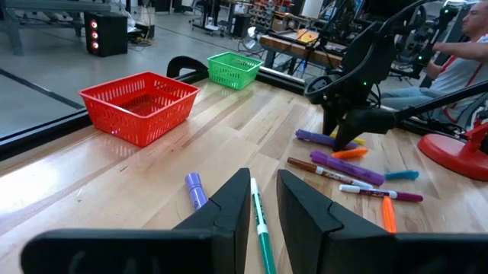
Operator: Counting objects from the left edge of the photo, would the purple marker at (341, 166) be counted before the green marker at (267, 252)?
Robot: No
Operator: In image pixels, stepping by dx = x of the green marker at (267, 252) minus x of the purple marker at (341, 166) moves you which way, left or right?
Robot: Left
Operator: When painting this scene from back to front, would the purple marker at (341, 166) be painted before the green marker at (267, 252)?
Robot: Yes
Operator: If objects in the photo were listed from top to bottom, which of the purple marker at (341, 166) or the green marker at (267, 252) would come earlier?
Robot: The purple marker
